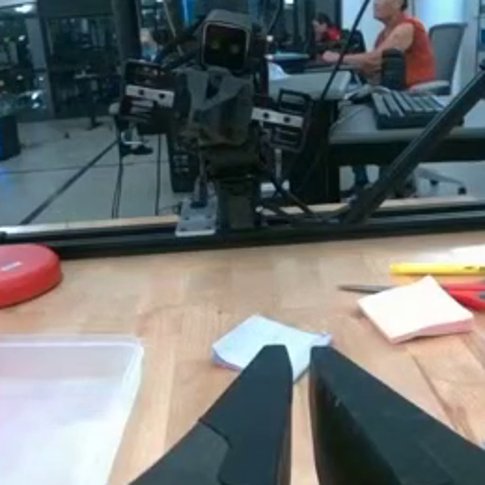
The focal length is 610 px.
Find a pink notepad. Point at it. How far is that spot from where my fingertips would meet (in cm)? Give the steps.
Where the fingertips would meet: at (301, 376), depth ~ 11.0 cm
Pink notepad: at (413, 310), depth ~ 52.9 cm
Ahead = object depth - fingertip depth = 52.9 - 11.0 = 41.9 cm
Right of the fingertips ~ 13.7 cm
Down from the fingertips ~ 1.6 cm
Total distance = sqrt(ahead**2 + right**2 + down**2) = sqrt(41.9**2 + 13.7**2 + 1.6**2) = 44.1 cm
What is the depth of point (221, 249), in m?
0.76
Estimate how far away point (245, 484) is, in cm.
6.1
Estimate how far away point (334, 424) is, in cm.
8.6
